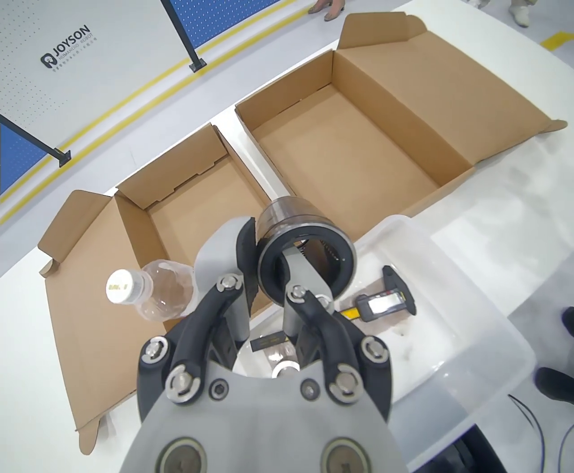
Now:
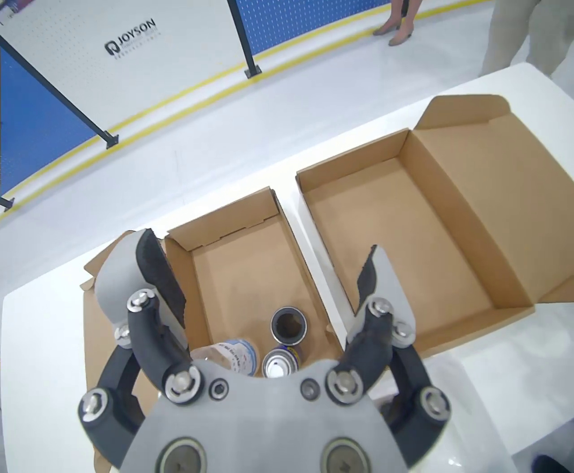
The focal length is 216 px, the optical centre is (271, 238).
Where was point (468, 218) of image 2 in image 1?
[399, 112]
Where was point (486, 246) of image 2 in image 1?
[419, 132]
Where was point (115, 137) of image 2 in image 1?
[67, 153]
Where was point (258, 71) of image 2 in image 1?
[203, 64]
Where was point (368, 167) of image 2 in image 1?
[306, 98]
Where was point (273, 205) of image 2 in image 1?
[219, 143]
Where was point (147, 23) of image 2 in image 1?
[81, 30]
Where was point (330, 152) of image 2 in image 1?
hidden
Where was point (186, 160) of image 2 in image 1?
[144, 161]
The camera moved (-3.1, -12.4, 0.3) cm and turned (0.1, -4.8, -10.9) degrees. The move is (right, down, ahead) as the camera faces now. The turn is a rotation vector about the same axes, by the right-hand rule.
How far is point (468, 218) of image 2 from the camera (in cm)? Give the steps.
In image 1: (399, 112)
Lens distortion: too large to triangulate
Depth by eye: about 30.5 cm
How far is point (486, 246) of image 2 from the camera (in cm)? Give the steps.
In image 1: (419, 132)
Lens distortion: too large to triangulate
Depth by eye: about 29.0 cm
